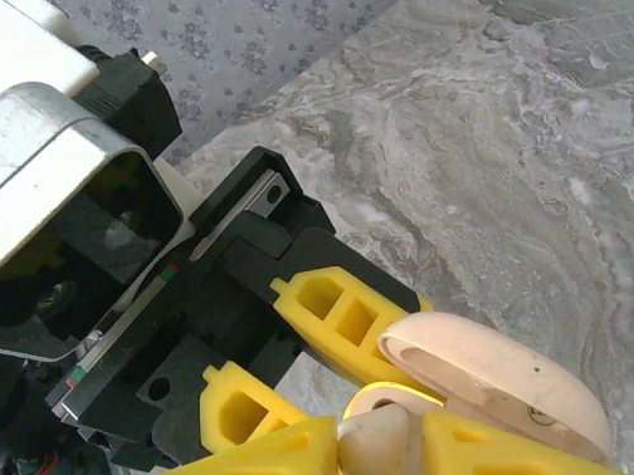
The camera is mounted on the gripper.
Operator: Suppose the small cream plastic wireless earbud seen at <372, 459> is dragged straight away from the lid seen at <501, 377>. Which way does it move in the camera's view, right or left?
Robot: Left
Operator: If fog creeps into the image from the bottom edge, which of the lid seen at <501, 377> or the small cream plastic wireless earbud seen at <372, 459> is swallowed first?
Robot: The small cream plastic wireless earbud
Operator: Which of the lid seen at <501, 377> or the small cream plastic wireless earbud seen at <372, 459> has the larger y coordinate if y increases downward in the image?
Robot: The small cream plastic wireless earbud
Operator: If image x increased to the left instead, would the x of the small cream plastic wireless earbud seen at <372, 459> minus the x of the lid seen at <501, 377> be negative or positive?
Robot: Positive
